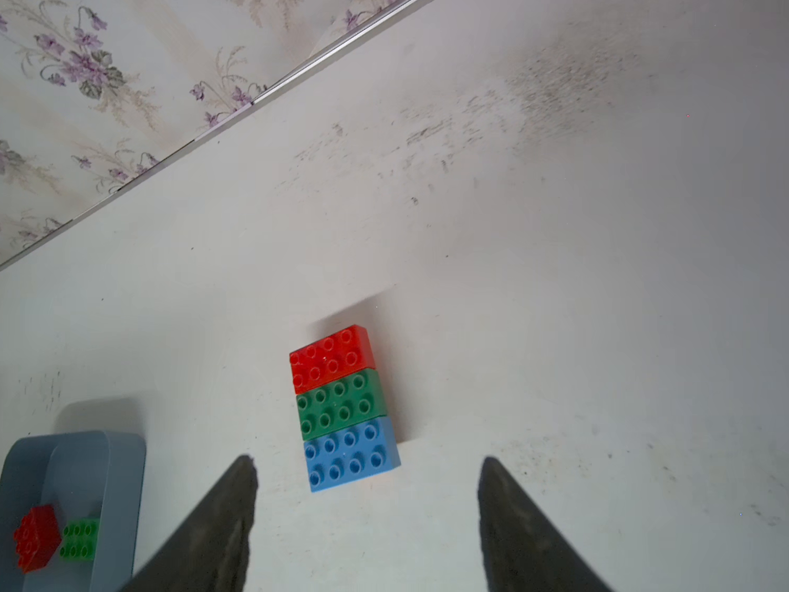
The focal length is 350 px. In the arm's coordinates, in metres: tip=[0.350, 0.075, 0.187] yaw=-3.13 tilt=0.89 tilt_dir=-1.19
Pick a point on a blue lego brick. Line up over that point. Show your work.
Blue lego brick: pixel (354, 453)
Where the gripper would land: (464, 437)
Gap right in the image: about -0.069 m
Gap up in the image: about -0.010 m
Image right, in the arm's axes = (cos(yaw), sin(yaw)) = (cos(-3.13), sin(-3.13)) = (-1.000, -0.012)
Image up, in the arm's axes = (-sin(yaw), cos(yaw)) = (0.012, -1.000)
Move = gap right * image right + gap up * image up = -0.069 * (-1.000, -0.012) + (-0.010) * (0.012, -1.000) = (0.069, 0.011) m
Target = tip + move = (0.350, 0.075) + (0.069, 0.011) = (0.419, 0.086) m
Length of the move = sqrt(0.069^2 + 0.011^2) = 0.070 m
Lined up to begin with (within 0.02 m)? 0.070 >= 0.02, so no
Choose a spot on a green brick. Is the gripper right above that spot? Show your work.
Green brick: pixel (343, 402)
Where the gripper would land: (464, 437)
Gap right in the image: about -0.078 m
Gap up in the image: about 0.021 m
Image right, in the arm's axes = (cos(yaw), sin(yaw)) = (cos(-3.13), sin(-3.13)) = (-1.000, -0.012)
Image up, in the arm's axes = (-sin(yaw), cos(yaw)) = (0.012, -1.000)
Move = gap right * image right + gap up * image up = -0.078 * (-1.000, -0.012) + 0.021 * (0.012, -1.000) = (0.078, -0.020) m
Target = tip + move = (0.350, 0.075) + (0.078, -0.020) = (0.428, 0.055) m
Length of the move = sqrt(0.078^2 + (-0.020)^2) = 0.081 m
Lined up (within 0.02 m)? 0.081 >= 0.02, so no
